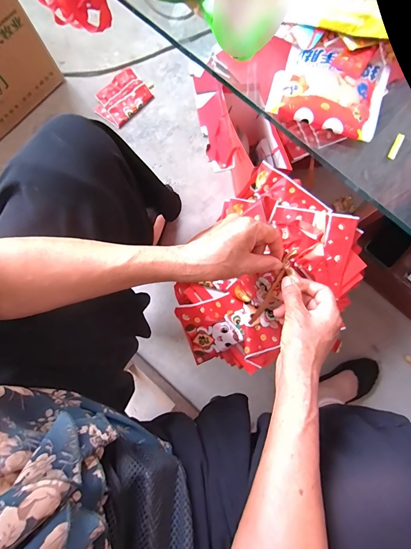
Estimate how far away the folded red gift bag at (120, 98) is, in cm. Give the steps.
Opposite edges: (100, 116), (141, 80)
True span ≈ 16.7 cm
Span in the image = √((141 − 100)² + (116 − 80)²) = 55 px
Focal length ≈ 290 px
Distance from the camera = focal length × true span ÷ span in the image = 290 × 16.7 ÷ 55 = 88.1 cm
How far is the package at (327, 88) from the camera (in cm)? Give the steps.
Opposite edges: (275, 74), (382, 101)
True span ≈ 12.5 cm
Span in the image = √((382 − 275)² + (101 − 74)²) = 110 px
Distance from the camera = focal length × true span ÷ span in the image = 290 × 12.5 ÷ 110 = 33.0 cm
